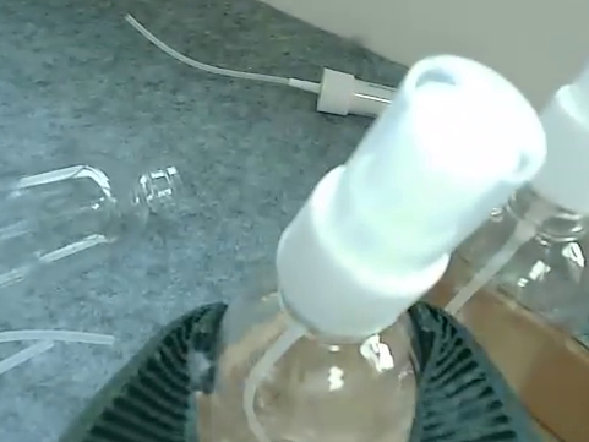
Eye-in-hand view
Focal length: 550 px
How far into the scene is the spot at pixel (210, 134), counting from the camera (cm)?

27.8cm

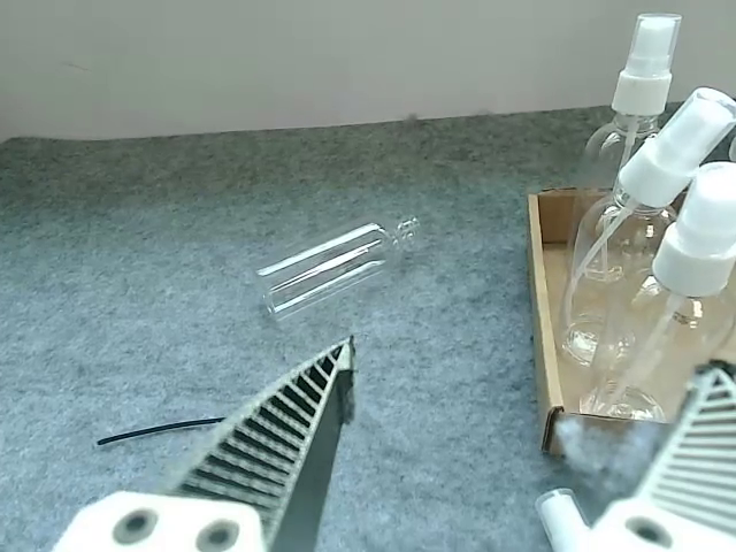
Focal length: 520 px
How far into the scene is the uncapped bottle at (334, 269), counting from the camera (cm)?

35.3cm

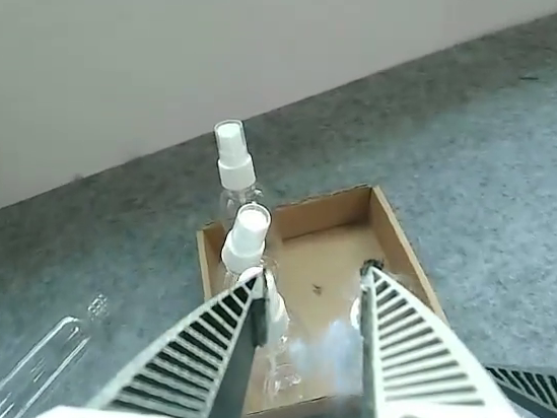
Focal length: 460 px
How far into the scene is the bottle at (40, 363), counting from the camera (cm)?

34.4cm

